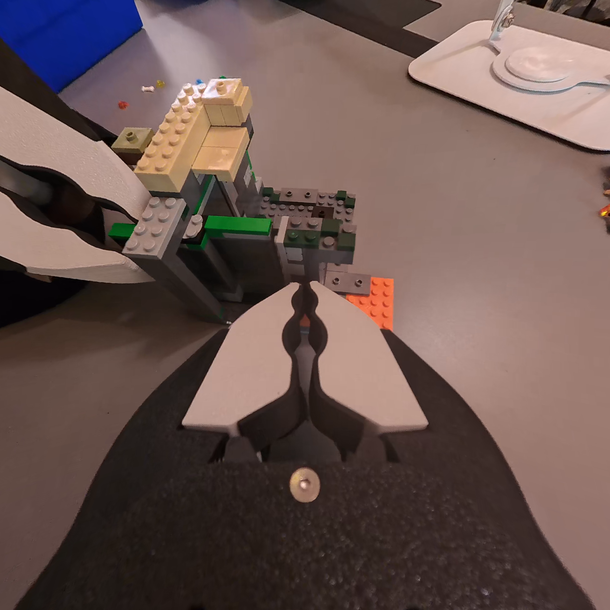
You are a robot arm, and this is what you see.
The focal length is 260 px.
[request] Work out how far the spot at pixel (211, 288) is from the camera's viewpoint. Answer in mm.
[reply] Its depth is about 164 millimeters.
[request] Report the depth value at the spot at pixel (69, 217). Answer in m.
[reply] I'd estimate 0.169 meters.
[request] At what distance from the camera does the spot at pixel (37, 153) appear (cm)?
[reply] Roughly 11.4 centimeters.
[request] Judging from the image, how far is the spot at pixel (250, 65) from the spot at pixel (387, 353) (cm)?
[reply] approx 42.1 centimeters
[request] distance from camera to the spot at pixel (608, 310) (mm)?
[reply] The depth is 166 millimeters.
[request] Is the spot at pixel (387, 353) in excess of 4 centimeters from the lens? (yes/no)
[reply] yes
